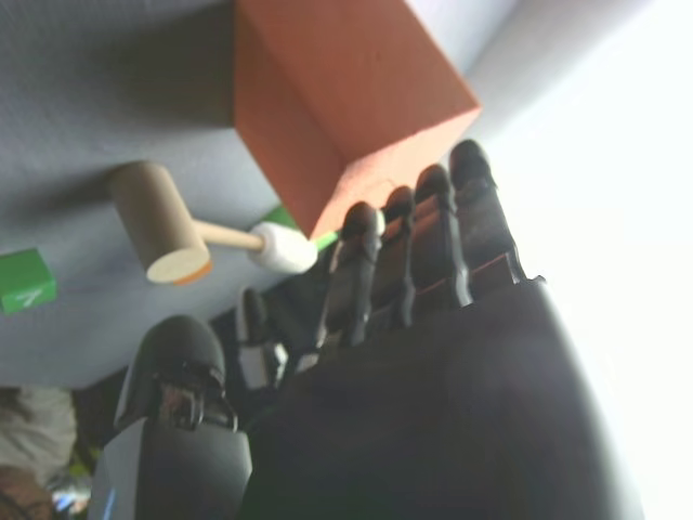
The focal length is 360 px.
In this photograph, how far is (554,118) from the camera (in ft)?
1.568

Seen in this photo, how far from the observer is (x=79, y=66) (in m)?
0.162

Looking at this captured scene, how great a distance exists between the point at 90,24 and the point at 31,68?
3.2 cm

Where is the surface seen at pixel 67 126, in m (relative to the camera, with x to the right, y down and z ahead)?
(-0.160, -0.080, 0.185)

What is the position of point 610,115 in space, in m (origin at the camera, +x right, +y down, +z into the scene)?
(0.302, -0.203, 0.445)

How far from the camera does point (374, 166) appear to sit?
0.646ft

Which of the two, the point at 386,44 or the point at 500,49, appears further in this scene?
the point at 500,49

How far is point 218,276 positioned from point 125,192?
360 millimetres

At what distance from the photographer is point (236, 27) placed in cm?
19.3

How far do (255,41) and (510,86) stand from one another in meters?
0.384

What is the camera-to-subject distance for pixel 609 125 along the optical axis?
0.455m

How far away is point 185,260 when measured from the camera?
0.785 feet

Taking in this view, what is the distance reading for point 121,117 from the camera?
201 millimetres

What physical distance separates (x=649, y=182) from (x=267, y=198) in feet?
1.665

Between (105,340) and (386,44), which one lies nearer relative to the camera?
(386,44)

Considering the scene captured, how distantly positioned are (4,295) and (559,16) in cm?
54.3

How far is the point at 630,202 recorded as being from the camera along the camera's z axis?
513 millimetres

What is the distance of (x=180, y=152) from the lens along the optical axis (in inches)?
10.15

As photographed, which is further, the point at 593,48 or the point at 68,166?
the point at 593,48

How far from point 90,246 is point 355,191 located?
236mm

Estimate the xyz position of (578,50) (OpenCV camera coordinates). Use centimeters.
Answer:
(23.3, -25.4, 39.5)
